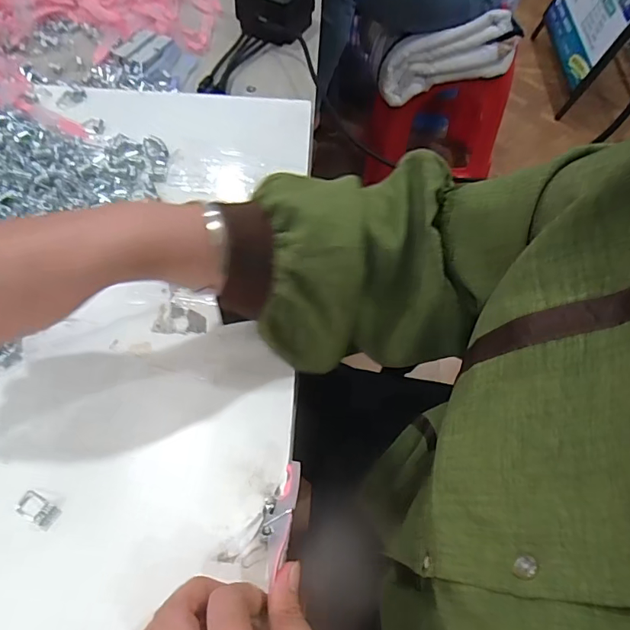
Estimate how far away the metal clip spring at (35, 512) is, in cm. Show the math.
Edges: (21, 496), (56, 520)
Real span ≈ 2.5 cm
Apparent span = sqrt((56 - 21)^2 + (520 - 496)^2) = 42 px
Focal length ≈ 470 px
Depth = focal length * real span / apparent span = 470 * 2.5 / 42 = 28.0 cm
